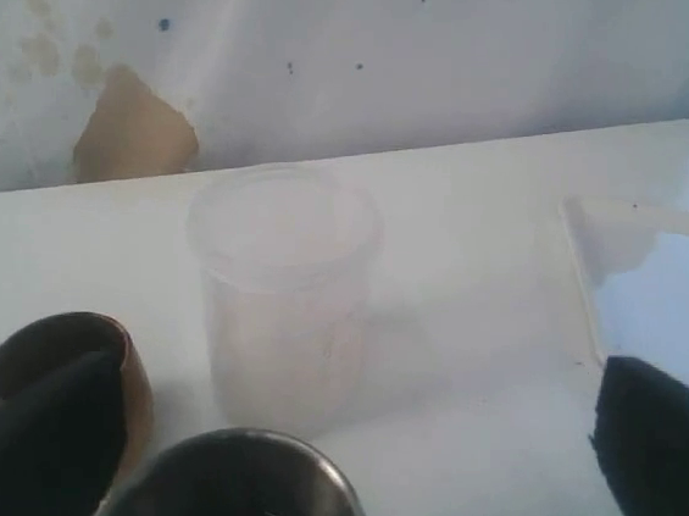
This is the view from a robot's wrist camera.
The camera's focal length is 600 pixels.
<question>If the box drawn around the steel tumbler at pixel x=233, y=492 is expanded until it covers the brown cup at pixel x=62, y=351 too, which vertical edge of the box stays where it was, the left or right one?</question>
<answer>Right.</answer>
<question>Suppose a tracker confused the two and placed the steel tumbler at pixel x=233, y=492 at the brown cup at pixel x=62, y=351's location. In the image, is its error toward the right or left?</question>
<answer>Left.</answer>
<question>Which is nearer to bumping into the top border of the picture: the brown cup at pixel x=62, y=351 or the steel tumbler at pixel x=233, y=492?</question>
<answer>The brown cup.</answer>
